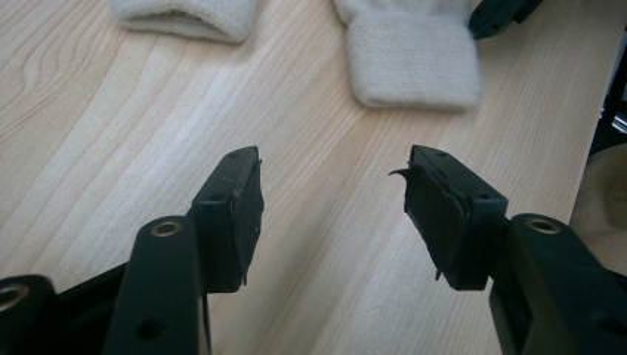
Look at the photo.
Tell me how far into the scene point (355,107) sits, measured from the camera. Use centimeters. 17.7
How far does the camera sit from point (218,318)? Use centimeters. 13.4
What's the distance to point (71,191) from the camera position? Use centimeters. 14.3
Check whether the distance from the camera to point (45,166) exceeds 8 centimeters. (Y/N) Y
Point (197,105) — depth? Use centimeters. 16.5
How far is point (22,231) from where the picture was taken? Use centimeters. 13.5
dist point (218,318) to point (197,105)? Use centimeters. 10.3
